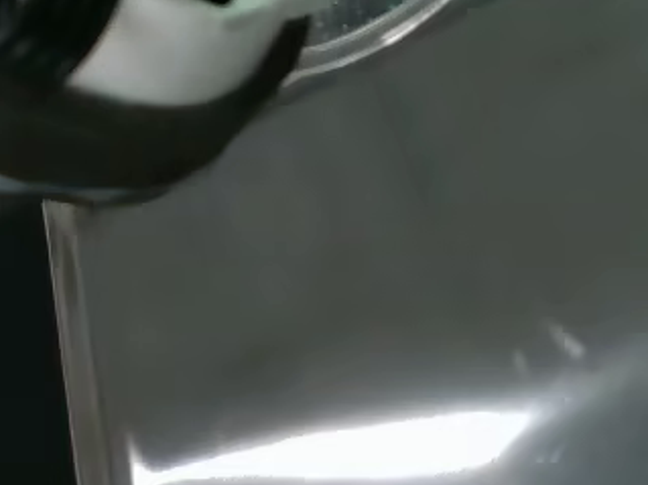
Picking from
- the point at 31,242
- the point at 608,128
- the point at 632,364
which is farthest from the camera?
the point at 31,242

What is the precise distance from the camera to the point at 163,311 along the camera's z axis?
0.842ft

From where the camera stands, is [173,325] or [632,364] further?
[173,325]

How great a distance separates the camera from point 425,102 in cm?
27.0

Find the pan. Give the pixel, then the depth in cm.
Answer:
(464,382), 21.8 cm

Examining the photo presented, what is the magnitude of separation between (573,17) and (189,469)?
0.12 m

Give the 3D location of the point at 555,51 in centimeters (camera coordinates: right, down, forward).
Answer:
(4.8, -3.9, 26.4)

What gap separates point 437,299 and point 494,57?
65mm

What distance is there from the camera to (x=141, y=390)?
244mm

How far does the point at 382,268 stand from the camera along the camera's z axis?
0.797 feet

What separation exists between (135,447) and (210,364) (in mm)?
22

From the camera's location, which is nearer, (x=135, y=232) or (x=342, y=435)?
(x=342, y=435)

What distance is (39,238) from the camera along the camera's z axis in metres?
0.40

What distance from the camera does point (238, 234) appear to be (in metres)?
0.27

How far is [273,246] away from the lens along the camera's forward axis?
10.19 inches

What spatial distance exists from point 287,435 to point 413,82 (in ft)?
0.30

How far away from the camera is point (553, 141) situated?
0.25m

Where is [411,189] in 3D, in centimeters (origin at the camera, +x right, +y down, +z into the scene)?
(1.8, -1.1, 25.4)
